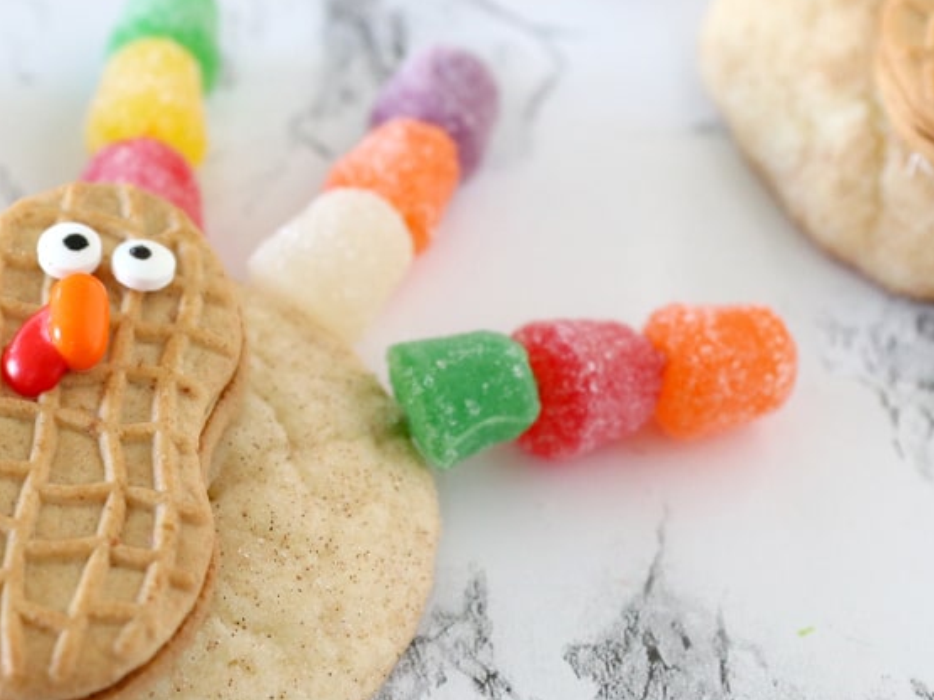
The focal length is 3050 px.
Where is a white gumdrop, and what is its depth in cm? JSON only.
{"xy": [335, 259], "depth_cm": 35.8}
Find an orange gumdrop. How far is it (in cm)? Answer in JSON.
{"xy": [719, 365], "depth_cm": 34.9}
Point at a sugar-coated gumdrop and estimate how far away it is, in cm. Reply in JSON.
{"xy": [463, 392], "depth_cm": 34.2}
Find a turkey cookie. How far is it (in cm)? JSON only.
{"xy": [145, 604], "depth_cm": 31.1}
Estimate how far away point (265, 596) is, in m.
0.329
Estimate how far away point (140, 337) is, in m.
0.331
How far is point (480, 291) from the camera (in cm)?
37.3
